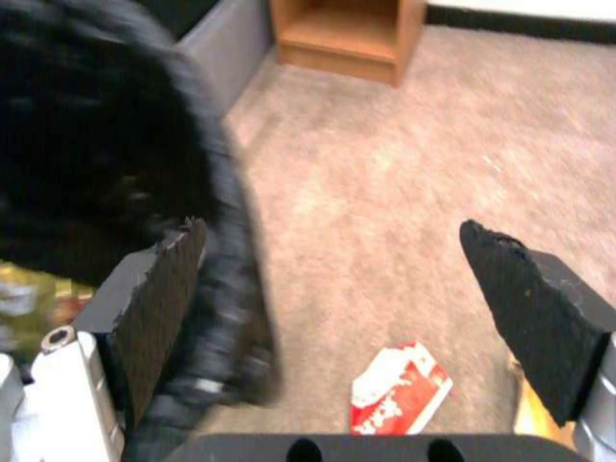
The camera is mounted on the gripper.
Question: Measure how far the spot at pixel column 55, row 94 and the spot at pixel column 391, row 213 are from each other.
(A) 451.4 cm (B) 55.1 cm (C) 223.9 cm (D) 111.1 cm
Answer: B

Question: Camera distance of the spot at pixel column 153, row 314?
(A) 8.7 cm (B) 18.4 cm (C) 39.0 cm
Answer: A

Question: Next: depth of the spot at pixel column 256, row 93 minus depth of the spot at pixel column 415, row 382.
(A) 28.0 cm (B) 48.8 cm (C) 16.1 cm (D) 85.0 cm
Answer: B

